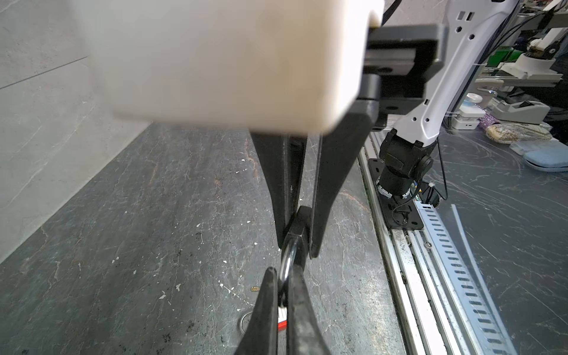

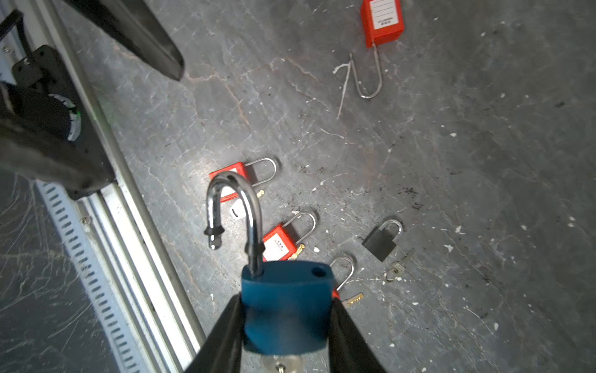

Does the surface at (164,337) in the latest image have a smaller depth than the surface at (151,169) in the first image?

Yes.

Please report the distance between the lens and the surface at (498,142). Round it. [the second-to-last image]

Roughly 0.58 m.

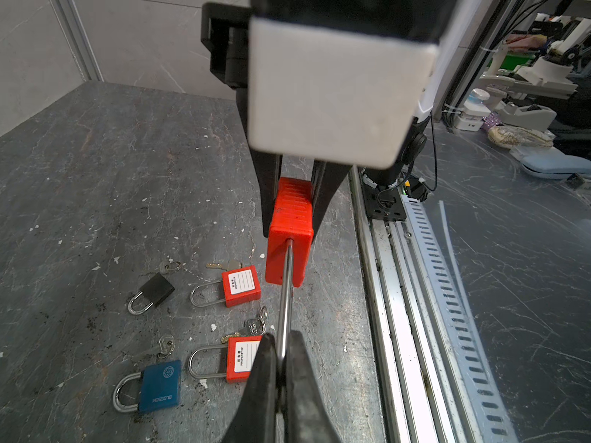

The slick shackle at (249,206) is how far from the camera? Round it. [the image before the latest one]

Roughly 0.08 m.

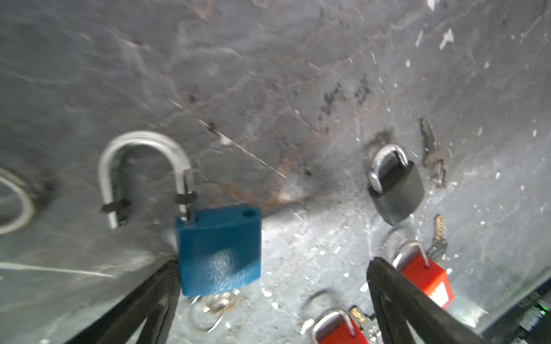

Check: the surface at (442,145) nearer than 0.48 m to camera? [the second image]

Yes.

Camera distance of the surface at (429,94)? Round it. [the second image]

Roughly 0.26 m.

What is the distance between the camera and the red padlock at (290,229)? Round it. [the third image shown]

Roughly 0.11 m.

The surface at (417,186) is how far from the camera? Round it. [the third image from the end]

Roughly 0.27 m.

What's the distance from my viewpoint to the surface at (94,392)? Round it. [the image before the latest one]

Roughly 0.25 m.

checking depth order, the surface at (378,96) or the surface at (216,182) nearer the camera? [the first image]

The surface at (378,96).

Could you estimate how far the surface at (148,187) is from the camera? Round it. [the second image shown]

Roughly 0.30 m.

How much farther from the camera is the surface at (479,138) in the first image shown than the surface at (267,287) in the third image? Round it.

0.26 m.

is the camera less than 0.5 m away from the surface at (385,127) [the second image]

Yes.

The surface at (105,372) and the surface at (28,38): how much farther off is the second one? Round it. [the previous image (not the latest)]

Roughly 0.24 m.

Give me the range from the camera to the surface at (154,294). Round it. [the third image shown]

Roughly 0.31 m.

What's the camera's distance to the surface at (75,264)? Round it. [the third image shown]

Roughly 0.32 m.

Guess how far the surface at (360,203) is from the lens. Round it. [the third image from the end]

Roughly 0.27 m.

